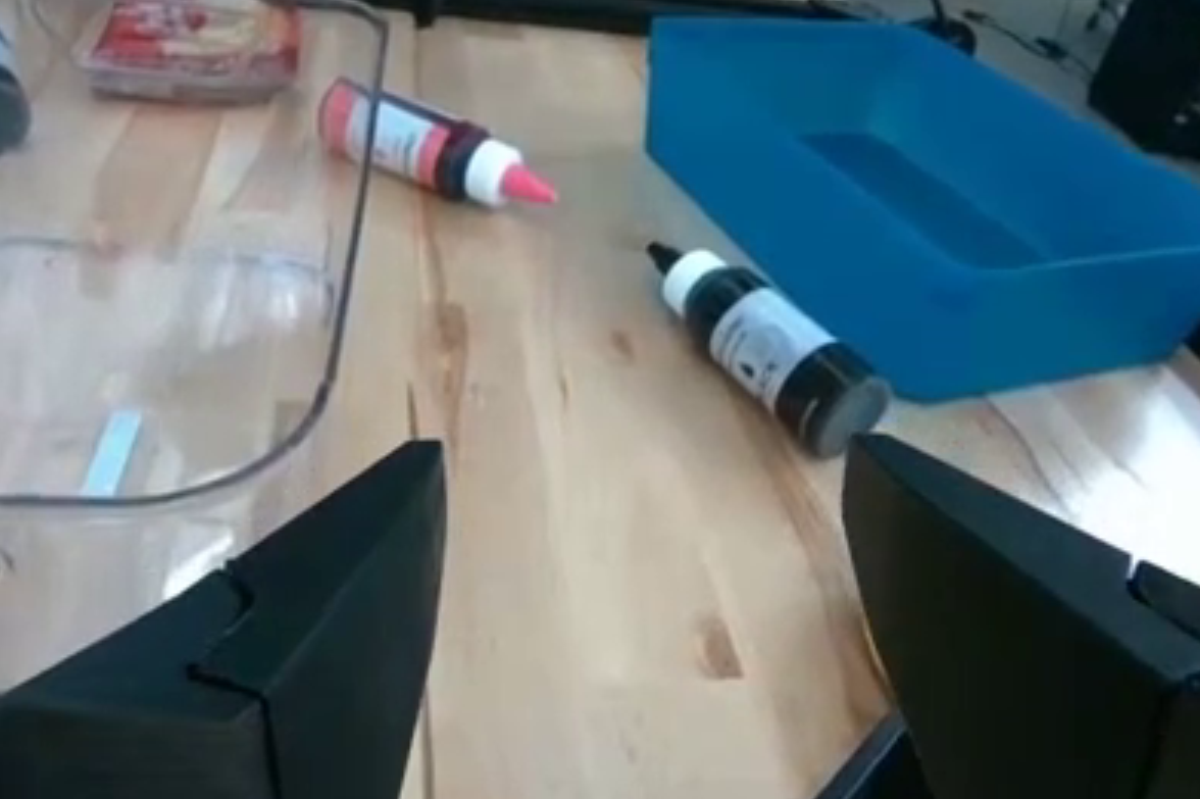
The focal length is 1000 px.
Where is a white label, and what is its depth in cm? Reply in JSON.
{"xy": [766, 335], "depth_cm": 35.8}
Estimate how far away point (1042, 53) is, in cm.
376.7
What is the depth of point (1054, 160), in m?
0.51
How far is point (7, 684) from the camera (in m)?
0.23
